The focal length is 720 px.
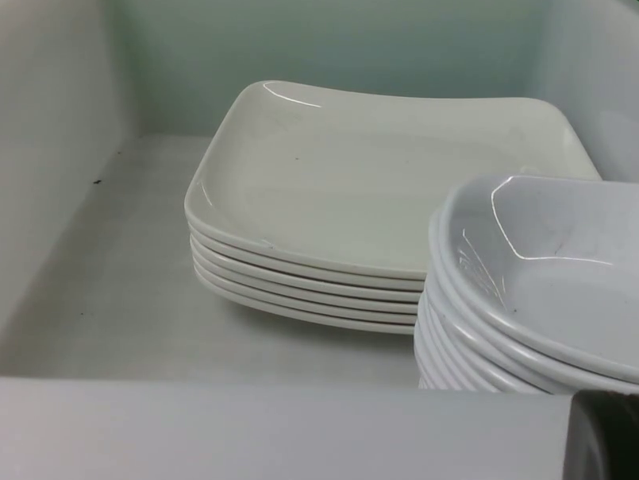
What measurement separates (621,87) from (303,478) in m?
0.391

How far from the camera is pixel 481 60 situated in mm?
573

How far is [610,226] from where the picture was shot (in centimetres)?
29.2

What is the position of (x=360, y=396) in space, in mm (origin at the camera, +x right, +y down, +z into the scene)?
(8, 32, 146)

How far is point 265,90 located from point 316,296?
22.3 cm

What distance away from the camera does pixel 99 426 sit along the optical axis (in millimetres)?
138

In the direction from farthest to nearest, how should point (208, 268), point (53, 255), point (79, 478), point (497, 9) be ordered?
1. point (497, 9)
2. point (53, 255)
3. point (208, 268)
4. point (79, 478)

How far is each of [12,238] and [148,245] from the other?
3.24 inches

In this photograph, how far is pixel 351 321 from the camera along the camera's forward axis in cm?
35.6

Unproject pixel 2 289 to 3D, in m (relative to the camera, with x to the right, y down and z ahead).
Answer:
(-0.167, 0.026, 0.390)

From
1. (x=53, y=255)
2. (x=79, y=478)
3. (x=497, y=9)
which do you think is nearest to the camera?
(x=79, y=478)

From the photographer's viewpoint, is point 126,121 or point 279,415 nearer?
point 279,415

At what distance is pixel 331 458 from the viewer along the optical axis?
5.26 inches

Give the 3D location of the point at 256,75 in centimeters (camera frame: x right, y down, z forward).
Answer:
(-5.1, -13.3, 58.9)

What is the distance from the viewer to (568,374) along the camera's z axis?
0.203 meters

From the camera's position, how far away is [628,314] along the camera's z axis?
0.263m

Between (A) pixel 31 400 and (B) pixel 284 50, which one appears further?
(B) pixel 284 50

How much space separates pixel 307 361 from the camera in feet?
1.199

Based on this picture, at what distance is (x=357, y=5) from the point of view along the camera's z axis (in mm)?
559

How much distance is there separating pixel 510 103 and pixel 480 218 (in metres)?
0.265

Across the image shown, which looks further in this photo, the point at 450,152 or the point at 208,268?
the point at 450,152

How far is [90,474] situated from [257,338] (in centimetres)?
25.2

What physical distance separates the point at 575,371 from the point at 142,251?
1.023 ft
